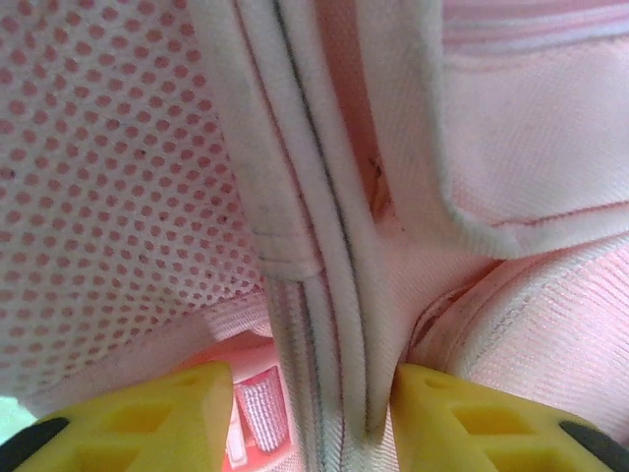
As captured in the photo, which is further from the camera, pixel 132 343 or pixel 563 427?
pixel 132 343

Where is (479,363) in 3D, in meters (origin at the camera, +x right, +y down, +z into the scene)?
(0.040, 0.029, 0.091)

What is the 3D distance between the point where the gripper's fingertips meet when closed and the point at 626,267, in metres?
0.09

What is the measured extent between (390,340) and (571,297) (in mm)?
52

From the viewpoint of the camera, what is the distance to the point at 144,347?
8.5 centimetres

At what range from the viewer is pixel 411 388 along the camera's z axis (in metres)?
0.08

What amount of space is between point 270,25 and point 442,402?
71 millimetres

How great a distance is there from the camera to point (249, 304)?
0.09 meters

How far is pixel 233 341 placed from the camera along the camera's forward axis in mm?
93

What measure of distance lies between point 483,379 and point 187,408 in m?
0.07

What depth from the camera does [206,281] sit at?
3.41 inches

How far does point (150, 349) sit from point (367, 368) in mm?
48

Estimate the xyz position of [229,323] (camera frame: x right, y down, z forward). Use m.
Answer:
(-0.018, 0.019, 0.089)

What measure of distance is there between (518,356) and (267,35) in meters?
0.09

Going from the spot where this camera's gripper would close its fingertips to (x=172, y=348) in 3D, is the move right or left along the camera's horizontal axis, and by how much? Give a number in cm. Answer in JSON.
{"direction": "left", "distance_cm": 3.1}

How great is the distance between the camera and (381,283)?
3.01 inches

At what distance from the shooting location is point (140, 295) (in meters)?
0.08

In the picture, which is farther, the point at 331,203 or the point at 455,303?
the point at 455,303

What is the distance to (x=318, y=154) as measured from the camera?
69 mm

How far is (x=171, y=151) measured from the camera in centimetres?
7.7

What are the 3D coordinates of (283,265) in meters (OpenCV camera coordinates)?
(-0.005, 0.005, 0.074)

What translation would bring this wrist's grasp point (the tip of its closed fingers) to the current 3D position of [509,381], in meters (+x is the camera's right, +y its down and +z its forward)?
(0.052, 0.003, 0.007)
